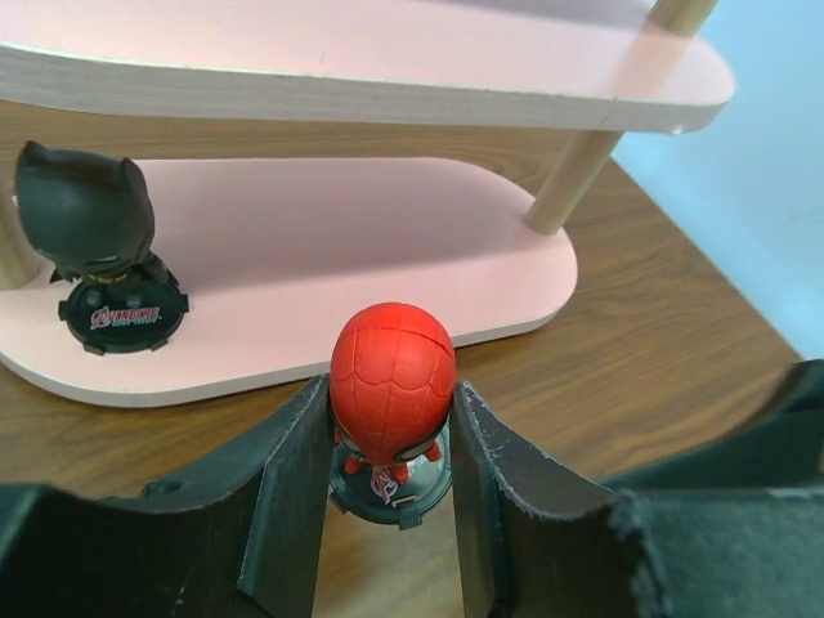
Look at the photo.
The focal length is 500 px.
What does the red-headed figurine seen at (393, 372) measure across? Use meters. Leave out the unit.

0.031

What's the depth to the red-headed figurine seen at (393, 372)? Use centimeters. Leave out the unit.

12.1

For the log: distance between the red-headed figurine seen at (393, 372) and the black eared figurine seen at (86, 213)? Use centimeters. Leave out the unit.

14.4

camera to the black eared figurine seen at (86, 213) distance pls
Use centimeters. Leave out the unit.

18.5

